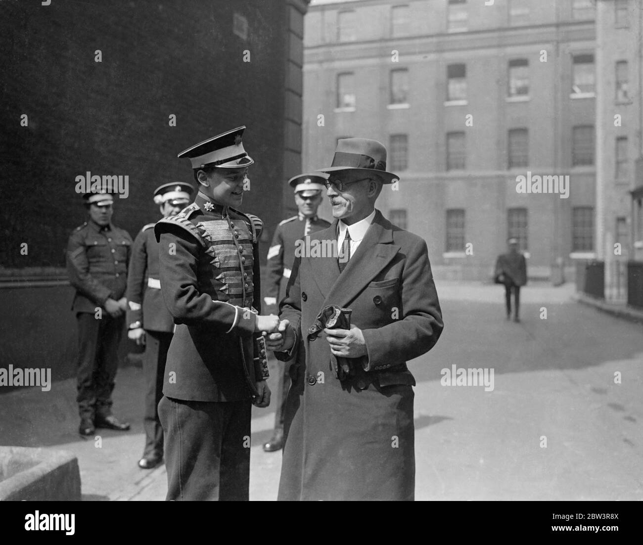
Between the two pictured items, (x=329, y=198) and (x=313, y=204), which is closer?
(x=329, y=198)

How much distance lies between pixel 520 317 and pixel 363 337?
44.6 ft

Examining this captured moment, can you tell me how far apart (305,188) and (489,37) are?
15.3 meters

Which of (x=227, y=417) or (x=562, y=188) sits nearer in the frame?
(x=227, y=417)

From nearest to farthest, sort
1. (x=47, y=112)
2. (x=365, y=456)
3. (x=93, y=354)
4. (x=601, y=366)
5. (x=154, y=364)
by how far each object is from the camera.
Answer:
(x=365, y=456), (x=154, y=364), (x=93, y=354), (x=47, y=112), (x=601, y=366)

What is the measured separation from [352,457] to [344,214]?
103 centimetres

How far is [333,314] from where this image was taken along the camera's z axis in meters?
2.69

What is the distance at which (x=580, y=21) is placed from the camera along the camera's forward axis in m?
20.3

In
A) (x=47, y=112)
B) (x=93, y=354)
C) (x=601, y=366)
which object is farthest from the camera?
(x=601, y=366)

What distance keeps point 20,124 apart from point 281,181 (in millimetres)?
4780

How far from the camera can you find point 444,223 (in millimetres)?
24641

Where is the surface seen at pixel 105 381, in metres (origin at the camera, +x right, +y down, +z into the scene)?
(-2.03, 1.02, 6.16)

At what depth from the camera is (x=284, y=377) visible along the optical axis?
5.39m

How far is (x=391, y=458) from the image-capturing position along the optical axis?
273cm

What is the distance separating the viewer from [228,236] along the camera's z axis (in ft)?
9.84

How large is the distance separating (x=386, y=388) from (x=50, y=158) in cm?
603

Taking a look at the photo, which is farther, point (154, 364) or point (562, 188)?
point (562, 188)

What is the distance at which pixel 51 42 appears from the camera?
7379 mm

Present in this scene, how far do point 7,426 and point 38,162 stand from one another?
313 cm

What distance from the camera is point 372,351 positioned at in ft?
8.64

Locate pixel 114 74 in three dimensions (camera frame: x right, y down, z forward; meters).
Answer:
(-2.60, -2.49, 8.26)

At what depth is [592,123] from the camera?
25.5m
